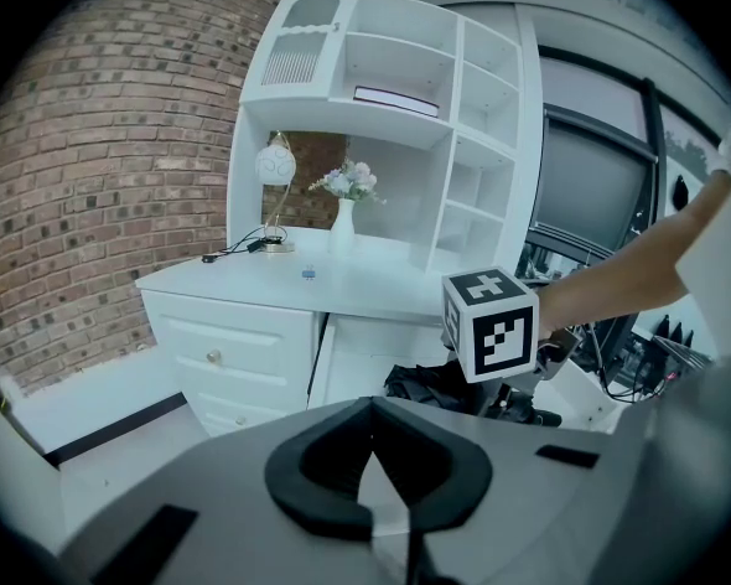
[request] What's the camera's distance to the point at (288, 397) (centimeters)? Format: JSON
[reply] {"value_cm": 34.2}
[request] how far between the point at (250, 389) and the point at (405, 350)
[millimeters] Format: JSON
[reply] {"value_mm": 342}
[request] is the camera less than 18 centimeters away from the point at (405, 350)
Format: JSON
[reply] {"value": false}
